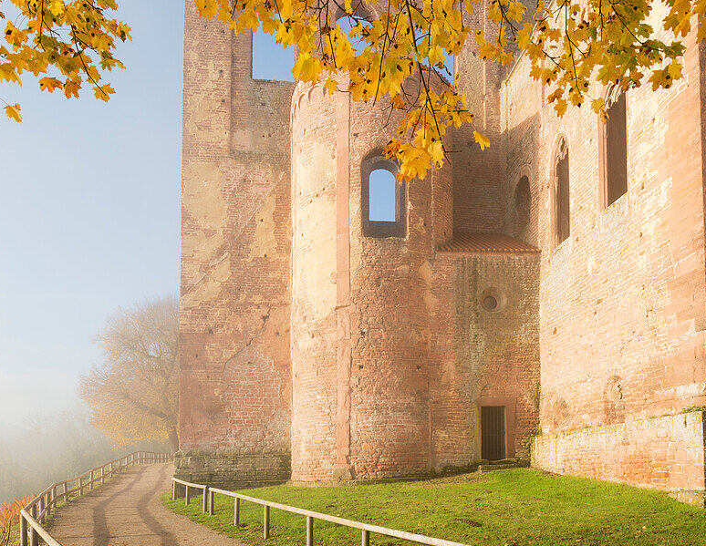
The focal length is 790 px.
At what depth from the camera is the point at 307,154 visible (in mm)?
20778

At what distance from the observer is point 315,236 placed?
20192 mm

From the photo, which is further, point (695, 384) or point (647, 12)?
point (695, 384)

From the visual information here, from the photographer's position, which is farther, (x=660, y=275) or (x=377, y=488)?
(x=377, y=488)

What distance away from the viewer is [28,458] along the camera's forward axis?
58638 mm

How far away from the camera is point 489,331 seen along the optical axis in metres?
19.5

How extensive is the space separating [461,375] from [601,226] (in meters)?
5.67

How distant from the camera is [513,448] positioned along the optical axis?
1912cm

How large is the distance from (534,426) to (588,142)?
7.11 m

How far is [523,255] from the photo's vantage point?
19.8m

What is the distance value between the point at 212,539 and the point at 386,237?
953 cm

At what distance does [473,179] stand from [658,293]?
34.2ft

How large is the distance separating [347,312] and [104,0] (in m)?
13.4

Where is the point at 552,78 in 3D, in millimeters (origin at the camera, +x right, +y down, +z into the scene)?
(1585, -1544, 6140)

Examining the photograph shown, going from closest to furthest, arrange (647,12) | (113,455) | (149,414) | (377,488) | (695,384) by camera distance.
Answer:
(647,12)
(695,384)
(377,488)
(149,414)
(113,455)

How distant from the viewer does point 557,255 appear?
60.3 feet

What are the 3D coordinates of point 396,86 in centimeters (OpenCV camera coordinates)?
(27, -117, 486)

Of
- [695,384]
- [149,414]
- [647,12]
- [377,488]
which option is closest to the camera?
[647,12]

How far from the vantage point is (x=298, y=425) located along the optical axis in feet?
65.9

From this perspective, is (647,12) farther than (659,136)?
No

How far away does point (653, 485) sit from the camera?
12.1 m

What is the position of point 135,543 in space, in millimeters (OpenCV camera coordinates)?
(-3169, 3944, 11806)

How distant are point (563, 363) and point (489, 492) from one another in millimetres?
4056
